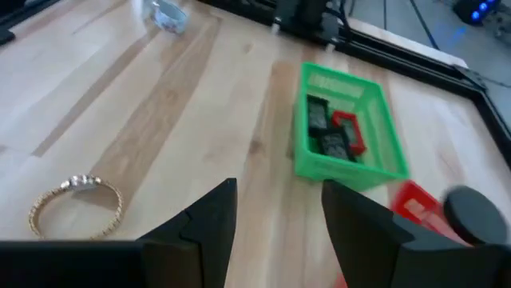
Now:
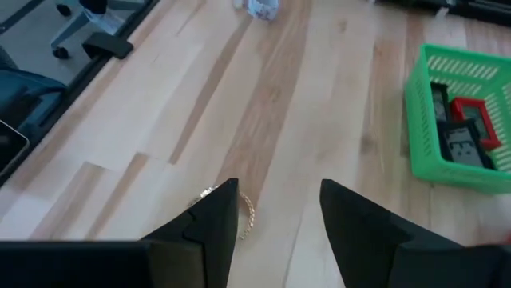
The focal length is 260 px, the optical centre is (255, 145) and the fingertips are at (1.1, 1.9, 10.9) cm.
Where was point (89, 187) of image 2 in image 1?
out of view
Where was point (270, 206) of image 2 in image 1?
[148, 200]
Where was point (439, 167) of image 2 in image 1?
[310, 160]
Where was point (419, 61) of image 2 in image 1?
[300, 75]
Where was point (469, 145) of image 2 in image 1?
[340, 147]
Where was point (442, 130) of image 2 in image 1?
[320, 135]
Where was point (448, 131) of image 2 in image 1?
[325, 136]
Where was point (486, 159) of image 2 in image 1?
[352, 159]
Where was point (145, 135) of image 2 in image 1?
[8, 127]
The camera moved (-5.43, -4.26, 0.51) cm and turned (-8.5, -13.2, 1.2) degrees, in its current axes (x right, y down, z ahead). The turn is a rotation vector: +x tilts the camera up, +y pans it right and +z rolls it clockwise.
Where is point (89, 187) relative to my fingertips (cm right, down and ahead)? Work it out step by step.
Same point in image 1: out of view, so can't triangulate
Estimated depth ~ 24.6 cm
Right of the camera ~ -15.9 cm
Down from the camera ~ 4.0 cm
From the fingertips = (right, down, depth) - fingertips = (-15.9, 4.0, 24.6) - (1.1, 1.9, 10.9) = (-17.0, 2.1, 13.7) cm
Between the fingers? no
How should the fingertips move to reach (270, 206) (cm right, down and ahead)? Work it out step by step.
Same point in image 1: (148, 200)
Lens distortion: small
Corrected for the turn = (148, 200) rotated by (8.5, 13.2, -1.2) degrees = (215, 160)
Disparity in x = 215 - 270 = -55 px
Pixels from centre = 215 - 255 = -40 px
Depth = (focal length * move right - pixels from centre * move ahead) / disparity = (260 * (-5.43) - (-40) * 0.51) / (-55) = (-1411.8 - (-20.4)) / (-55) = -1391.4 / (-55) = 25.3 cm
Right of the camera = (x - centre x) * depth / focal length = (270 - 255) * 25.3 / 260 = 1.5 cm
Down from the camera = (y - centre y) * depth / focal length = (206 - 145) * 25.3 / 260 = 5.9 cm
From the fingertips = (right, down, depth) - fingertips = (1.5, 5.9, 25.3) - (1.1, 1.9, 10.9) = (0.4, 4.0, 14.4) cm
Between the fingers? no
